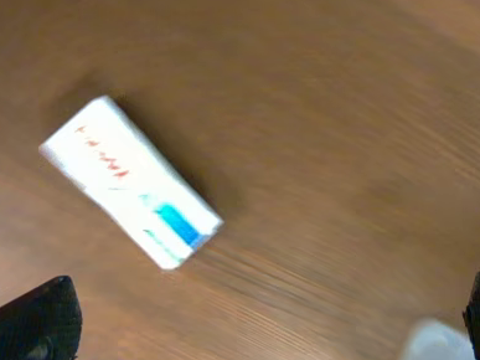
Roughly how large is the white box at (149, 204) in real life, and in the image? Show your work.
Actual span ~ 12.5 cm
Opposite edges: (69, 119), (194, 251)
Span in pixels = sqrt((194 - 69)**2 + (251 - 119)**2) = 182 px
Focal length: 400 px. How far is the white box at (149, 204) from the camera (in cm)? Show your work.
Distance from the camera = focal length * actual span / span in pixels = 400 * 12.5 / 182 = 27.5 cm
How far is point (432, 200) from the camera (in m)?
0.34
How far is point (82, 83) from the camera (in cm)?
30.6
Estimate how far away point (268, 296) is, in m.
0.32
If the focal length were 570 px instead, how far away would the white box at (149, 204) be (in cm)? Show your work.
Distance from the camera = focal length * actual span / span in pixels = 570 * 12.5 / 182 = 39.1 cm
